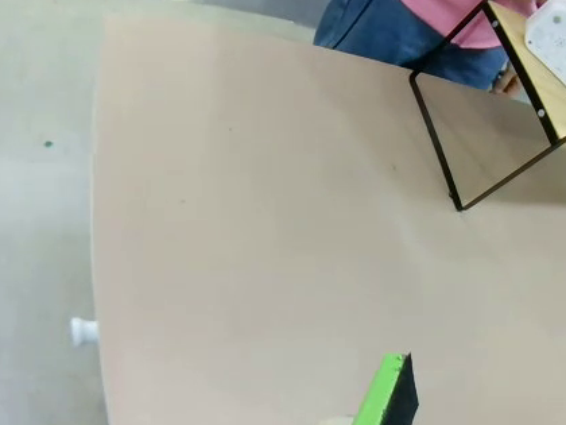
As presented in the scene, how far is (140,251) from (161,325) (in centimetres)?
6.7

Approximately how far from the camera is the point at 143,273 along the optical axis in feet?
1.301

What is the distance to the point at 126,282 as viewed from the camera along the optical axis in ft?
1.253

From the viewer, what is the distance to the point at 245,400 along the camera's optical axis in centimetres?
39.2

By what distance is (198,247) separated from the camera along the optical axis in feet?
1.469

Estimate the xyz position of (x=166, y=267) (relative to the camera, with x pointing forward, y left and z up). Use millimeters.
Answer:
(414, 102, -47)

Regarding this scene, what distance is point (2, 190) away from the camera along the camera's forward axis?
3.935 feet

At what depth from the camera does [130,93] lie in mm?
487

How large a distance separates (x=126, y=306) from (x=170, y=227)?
0.093 metres

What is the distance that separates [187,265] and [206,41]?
31.7 cm

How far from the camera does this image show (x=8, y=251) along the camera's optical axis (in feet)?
3.731

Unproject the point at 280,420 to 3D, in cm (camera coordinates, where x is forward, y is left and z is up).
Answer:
(40.1, 0.5, -18.2)

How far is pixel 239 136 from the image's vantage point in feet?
1.800

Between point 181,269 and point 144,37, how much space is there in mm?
297

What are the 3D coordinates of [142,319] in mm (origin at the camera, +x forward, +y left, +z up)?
(374, 115, -83)

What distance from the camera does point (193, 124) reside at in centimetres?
51.6
